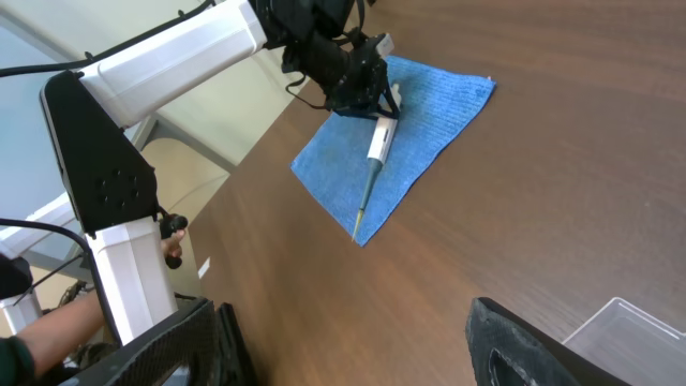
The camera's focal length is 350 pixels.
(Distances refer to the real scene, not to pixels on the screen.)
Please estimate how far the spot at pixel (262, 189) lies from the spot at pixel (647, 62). 66 cm
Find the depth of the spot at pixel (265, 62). 159 cm
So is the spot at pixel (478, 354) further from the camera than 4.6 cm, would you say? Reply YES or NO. YES
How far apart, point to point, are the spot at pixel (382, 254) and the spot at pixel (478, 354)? 40 cm
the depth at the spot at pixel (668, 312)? 28 cm
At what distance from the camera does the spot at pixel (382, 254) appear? 49 cm
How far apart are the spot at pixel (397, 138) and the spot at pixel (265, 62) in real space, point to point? 121 cm
